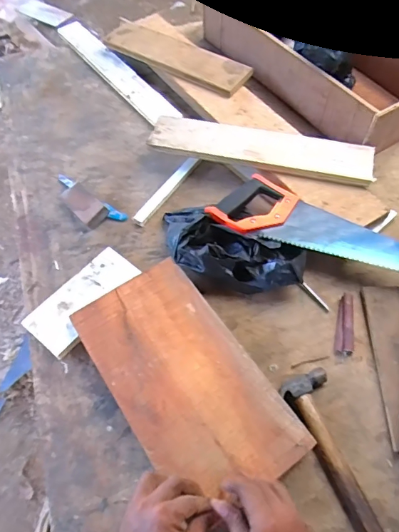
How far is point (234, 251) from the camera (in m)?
0.696
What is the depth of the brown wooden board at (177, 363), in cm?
61.1
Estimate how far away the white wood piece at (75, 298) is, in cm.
70.9
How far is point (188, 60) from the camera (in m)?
0.981
